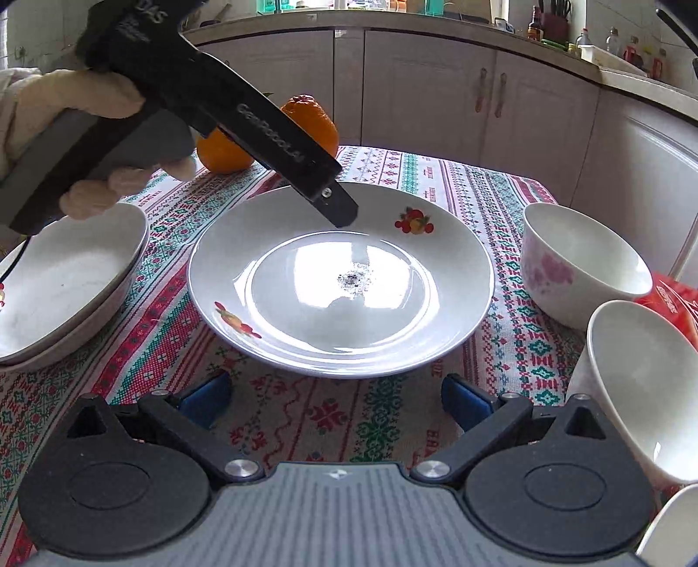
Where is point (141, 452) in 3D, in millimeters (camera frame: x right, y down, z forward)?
(-41, 32, 54)

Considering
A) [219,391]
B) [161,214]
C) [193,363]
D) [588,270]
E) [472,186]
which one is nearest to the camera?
[219,391]

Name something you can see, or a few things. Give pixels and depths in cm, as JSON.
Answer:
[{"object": "tablecloth", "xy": [305, 418], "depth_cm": 14.2}]

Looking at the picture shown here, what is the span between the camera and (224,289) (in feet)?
0.597

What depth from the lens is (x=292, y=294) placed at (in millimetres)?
203

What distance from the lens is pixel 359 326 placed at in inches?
7.25

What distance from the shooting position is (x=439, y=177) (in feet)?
1.211

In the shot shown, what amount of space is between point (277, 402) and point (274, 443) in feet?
0.070

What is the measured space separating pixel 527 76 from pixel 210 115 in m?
1.002

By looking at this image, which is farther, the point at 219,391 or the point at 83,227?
the point at 83,227

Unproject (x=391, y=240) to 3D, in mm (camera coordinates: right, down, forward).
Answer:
(41, -45, 242)

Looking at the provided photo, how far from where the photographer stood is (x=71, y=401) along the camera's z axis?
133mm

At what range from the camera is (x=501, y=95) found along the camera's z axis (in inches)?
28.60

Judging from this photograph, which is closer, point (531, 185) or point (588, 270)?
point (588, 270)

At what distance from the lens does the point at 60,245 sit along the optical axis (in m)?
0.213

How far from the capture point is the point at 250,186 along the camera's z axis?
0.330 metres

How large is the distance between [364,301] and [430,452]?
10.0 cm

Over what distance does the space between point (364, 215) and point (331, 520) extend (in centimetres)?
23.1
